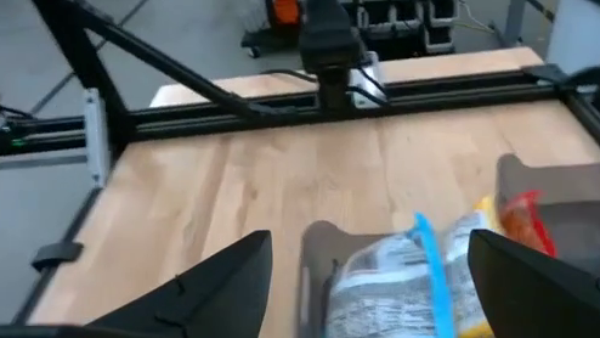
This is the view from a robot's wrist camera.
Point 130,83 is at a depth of 270.0 cm.
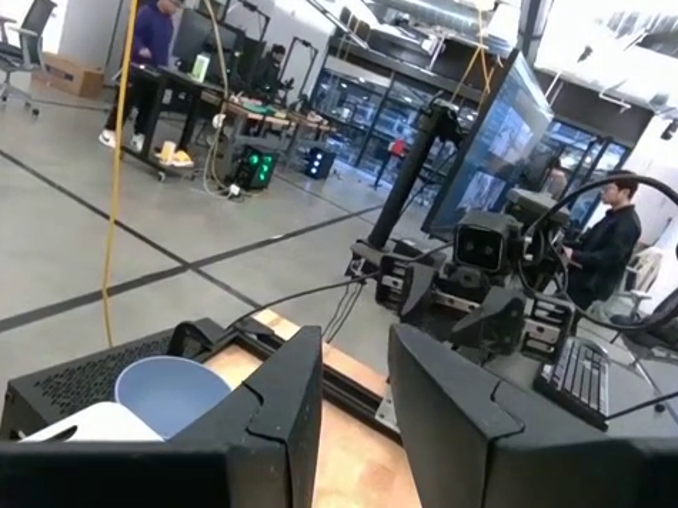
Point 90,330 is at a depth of 198.0 cm.
